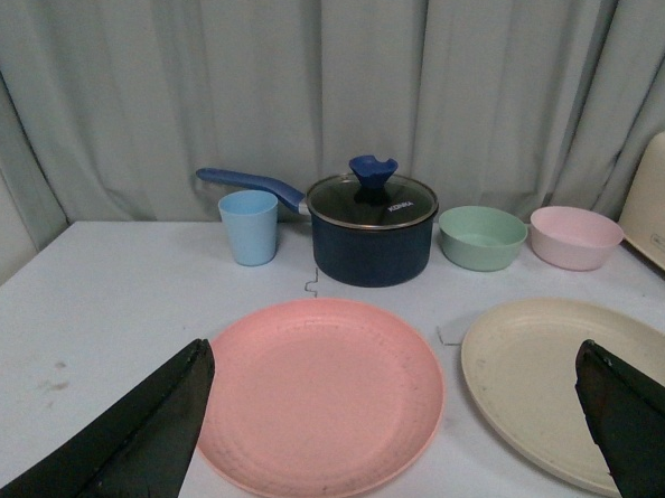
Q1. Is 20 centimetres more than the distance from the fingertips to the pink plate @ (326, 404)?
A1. No

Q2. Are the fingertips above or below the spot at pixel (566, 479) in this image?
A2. Above

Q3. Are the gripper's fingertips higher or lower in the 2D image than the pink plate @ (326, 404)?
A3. Higher

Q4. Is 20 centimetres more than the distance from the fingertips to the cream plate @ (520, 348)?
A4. No

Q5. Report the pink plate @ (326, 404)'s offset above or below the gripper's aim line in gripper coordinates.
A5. Down 25.5 centimetres

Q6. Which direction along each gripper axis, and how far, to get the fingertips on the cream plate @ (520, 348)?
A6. Right 17.2 centimetres, down 24.8 centimetres and forward 26.8 centimetres

